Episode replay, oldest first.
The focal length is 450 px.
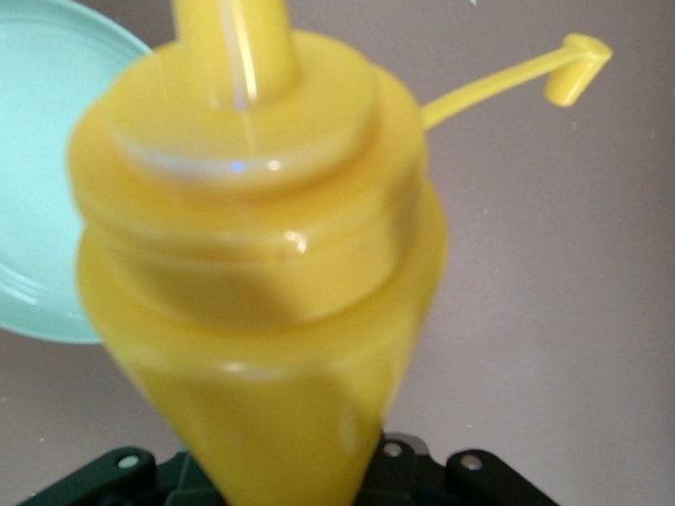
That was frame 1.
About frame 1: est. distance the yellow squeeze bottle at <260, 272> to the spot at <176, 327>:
2.7 cm.
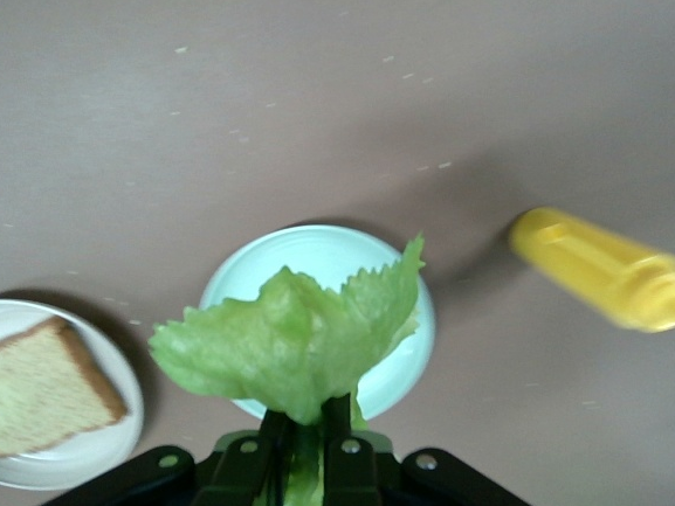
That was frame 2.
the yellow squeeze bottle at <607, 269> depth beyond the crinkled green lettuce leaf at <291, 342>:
13.2 cm.
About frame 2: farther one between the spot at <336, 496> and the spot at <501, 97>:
The spot at <501, 97>.
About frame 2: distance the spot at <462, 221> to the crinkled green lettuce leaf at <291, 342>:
27.9 cm.
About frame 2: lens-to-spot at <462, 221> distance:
39.1 cm.
